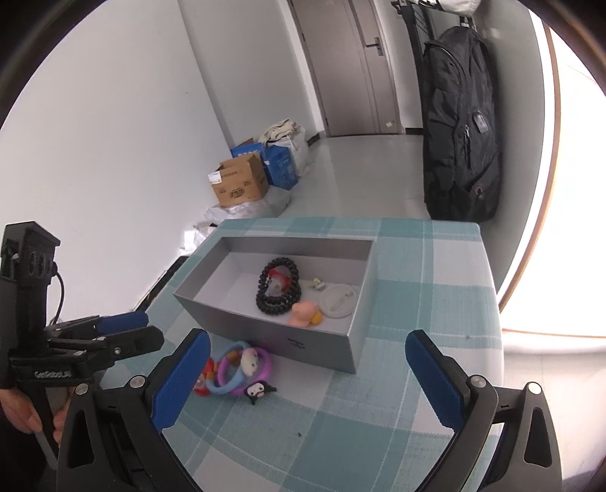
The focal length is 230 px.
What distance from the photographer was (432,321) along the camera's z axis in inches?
7.30

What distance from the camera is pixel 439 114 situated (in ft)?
0.993

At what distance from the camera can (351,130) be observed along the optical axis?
2209mm

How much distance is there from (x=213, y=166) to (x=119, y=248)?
0.702 metres

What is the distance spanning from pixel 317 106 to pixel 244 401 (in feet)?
8.721

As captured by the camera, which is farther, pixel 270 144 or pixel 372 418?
pixel 270 144

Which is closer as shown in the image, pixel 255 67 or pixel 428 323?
pixel 428 323

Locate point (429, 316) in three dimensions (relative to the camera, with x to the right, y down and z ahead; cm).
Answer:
(11.1, 4.9, 19.0)

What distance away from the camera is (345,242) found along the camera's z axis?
0.206m

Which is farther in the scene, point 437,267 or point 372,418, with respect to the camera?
point 437,267

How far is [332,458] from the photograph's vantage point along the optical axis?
0.123 metres

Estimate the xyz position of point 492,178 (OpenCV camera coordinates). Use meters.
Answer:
(0.344, -0.158, 0.316)

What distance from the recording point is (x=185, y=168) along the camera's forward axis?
1.028 m

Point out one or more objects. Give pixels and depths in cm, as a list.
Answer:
- small black charm (258, 392): 16.3 cm
- box (265, 329): 16.6 cm

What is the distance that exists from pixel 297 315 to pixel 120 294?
1.039 m

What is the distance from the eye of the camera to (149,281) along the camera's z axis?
942 millimetres

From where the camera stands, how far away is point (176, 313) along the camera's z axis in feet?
0.902

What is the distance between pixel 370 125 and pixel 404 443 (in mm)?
2578
